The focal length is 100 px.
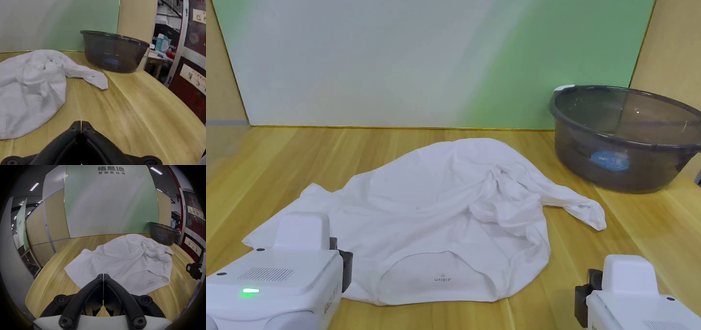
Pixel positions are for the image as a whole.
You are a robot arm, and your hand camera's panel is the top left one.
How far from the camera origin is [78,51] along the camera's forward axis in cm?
63.9

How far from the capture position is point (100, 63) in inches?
16.98

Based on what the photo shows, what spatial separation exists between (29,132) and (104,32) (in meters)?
0.678

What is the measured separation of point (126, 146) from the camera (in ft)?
0.521

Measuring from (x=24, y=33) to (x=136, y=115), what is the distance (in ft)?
2.384

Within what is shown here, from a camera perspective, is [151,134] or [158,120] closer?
[151,134]

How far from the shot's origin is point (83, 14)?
1.753 ft

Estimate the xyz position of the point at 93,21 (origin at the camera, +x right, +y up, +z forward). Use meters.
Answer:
(-0.046, 0.397, 0.581)

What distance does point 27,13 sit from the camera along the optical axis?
392mm

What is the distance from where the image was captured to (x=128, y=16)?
0.673 metres

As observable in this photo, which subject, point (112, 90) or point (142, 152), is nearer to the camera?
point (142, 152)

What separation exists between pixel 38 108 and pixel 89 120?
114 mm

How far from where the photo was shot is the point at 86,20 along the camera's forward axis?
559 mm

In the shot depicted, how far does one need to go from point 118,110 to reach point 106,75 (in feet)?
0.602

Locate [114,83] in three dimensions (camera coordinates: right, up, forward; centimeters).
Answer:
(4.1, -0.3, 35.4)

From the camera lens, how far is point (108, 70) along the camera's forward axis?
1.449ft

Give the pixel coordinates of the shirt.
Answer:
(7, 90)
